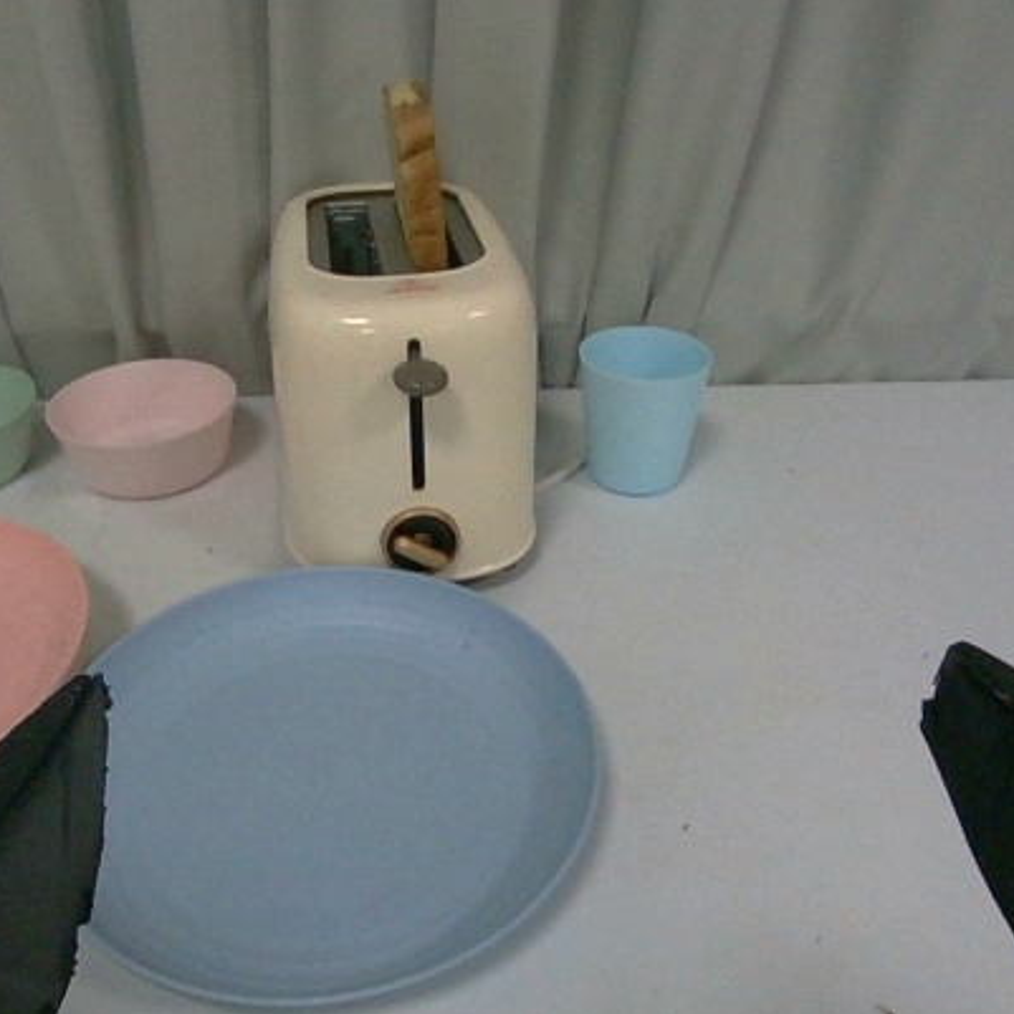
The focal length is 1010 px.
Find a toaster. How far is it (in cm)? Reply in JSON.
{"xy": [403, 367], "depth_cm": 44.7}
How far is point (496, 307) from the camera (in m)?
0.466
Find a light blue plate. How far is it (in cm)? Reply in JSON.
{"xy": [352, 752], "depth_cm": 42.9}
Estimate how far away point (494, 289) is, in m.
0.470
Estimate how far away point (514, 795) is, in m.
0.406
